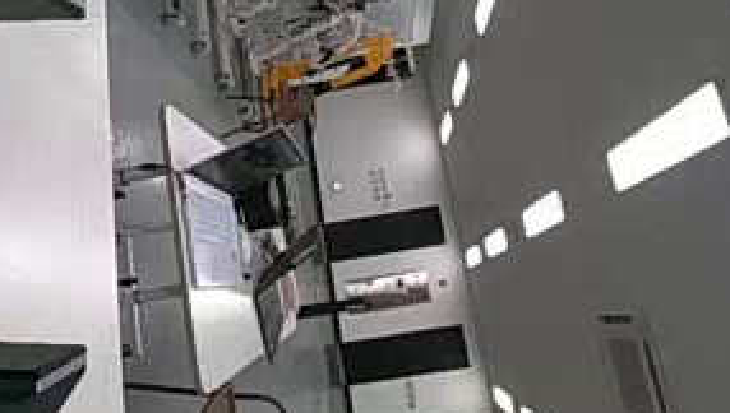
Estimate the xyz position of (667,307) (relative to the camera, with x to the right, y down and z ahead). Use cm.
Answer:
(170.8, 56.8, 325.4)

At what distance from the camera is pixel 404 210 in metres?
7.692

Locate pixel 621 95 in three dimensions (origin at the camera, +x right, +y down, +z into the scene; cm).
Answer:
(154.2, -67.4, 338.9)

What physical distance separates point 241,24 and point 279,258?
4.043 m

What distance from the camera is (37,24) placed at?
48.1cm

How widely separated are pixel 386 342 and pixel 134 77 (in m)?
5.666

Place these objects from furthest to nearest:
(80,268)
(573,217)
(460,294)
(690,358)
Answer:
(460,294), (573,217), (690,358), (80,268)

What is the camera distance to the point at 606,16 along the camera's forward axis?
133.72 inches

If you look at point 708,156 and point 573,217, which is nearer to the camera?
point 708,156

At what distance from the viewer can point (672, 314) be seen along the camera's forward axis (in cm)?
320.5

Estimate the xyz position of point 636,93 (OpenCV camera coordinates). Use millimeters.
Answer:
(1552, -655, 3220)

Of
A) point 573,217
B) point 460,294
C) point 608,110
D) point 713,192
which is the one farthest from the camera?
point 460,294

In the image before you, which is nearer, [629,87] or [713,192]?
[713,192]

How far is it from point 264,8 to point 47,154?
4.918 meters

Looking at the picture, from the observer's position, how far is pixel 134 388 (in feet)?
7.070

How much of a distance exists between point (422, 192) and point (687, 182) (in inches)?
194.09

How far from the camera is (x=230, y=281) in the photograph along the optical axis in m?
1.339

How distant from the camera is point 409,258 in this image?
7.655 meters

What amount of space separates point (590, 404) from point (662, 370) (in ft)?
4.352

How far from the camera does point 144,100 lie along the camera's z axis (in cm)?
280.1

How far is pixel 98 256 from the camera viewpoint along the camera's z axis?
1.744 feet

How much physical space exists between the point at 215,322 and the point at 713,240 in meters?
2.525

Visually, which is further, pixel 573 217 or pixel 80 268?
pixel 573 217
